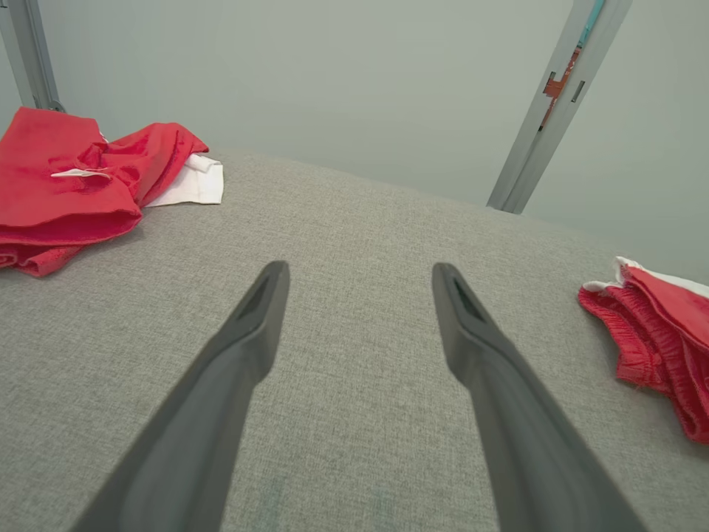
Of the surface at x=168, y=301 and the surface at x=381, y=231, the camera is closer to the surface at x=168, y=301.
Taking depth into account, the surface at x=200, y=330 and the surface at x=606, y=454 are 24.4 centimeters apart.
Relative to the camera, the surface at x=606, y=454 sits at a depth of 20.1 centimeters.
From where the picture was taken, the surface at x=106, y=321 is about 21.2 centimeters away.
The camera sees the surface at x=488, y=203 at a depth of 74.2 centimeters.
